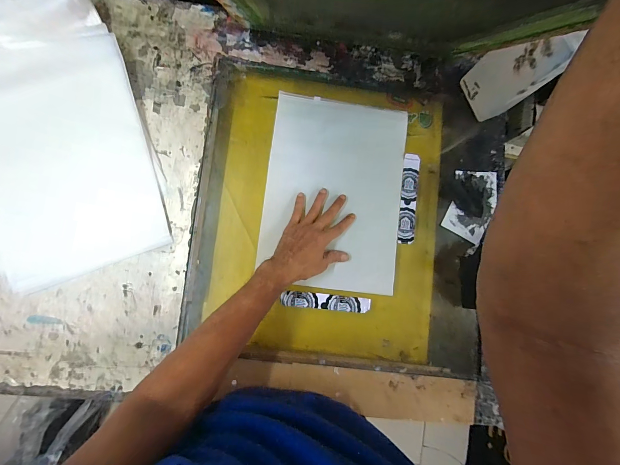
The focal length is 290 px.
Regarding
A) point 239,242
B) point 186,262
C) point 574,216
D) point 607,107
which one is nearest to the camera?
point 607,107

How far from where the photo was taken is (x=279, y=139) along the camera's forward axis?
1.728 ft

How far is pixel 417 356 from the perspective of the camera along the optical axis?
0.55 m

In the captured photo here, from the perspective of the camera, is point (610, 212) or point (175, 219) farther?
point (175, 219)

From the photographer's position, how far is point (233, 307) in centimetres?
39.5

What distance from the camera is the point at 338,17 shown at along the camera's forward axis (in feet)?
1.73

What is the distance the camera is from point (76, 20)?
48.1 cm

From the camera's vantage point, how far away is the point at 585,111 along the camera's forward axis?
12.8 cm

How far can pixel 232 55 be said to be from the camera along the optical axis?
0.54 m

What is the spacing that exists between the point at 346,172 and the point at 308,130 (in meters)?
0.10

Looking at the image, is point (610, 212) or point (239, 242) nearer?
point (610, 212)

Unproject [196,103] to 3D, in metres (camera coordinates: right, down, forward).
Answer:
(-0.207, -0.234, 0.530)

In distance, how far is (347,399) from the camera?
49.6 cm

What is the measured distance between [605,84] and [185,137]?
542 mm

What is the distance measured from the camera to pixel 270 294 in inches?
16.70

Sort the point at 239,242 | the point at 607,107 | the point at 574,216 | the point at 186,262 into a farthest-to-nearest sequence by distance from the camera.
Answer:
the point at 239,242 > the point at 186,262 > the point at 574,216 > the point at 607,107

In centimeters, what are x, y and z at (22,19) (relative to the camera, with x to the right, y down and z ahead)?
(-45.2, -33.5, 45.8)

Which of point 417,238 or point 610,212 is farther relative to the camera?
point 417,238

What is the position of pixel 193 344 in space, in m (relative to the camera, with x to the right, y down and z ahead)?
(-0.143, 0.137, 0.356)

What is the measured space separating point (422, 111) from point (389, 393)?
550 mm

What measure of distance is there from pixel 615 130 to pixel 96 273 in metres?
0.62

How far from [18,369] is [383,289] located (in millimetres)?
605

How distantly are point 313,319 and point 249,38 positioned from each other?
21.60 inches
